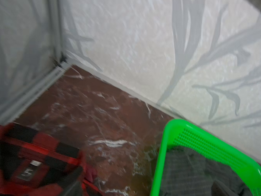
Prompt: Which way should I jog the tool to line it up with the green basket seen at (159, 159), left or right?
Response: Right

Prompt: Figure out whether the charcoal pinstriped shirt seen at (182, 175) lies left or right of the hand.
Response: Right

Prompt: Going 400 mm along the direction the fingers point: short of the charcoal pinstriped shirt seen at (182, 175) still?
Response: No

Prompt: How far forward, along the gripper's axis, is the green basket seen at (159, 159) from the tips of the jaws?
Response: 15.5 cm

